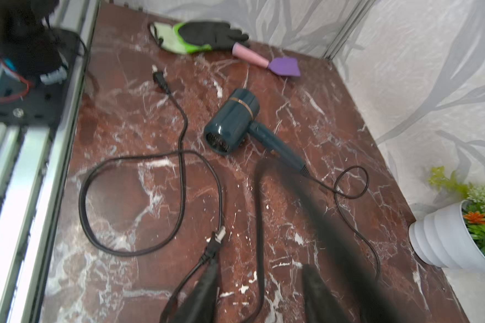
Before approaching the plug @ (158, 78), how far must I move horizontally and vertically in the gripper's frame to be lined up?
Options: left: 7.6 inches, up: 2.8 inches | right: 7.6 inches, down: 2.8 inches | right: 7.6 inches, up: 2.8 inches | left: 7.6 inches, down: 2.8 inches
left: 7.6 inches, up: 2.8 inches

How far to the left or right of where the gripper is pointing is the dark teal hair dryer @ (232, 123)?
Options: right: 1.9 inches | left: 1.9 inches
left: 1.9 inches

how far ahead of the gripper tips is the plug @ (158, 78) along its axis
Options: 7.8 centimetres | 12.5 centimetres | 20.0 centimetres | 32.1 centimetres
32.1 centimetres

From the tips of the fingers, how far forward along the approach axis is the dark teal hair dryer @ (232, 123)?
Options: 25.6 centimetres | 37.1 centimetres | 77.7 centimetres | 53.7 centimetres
25.6 centimetres

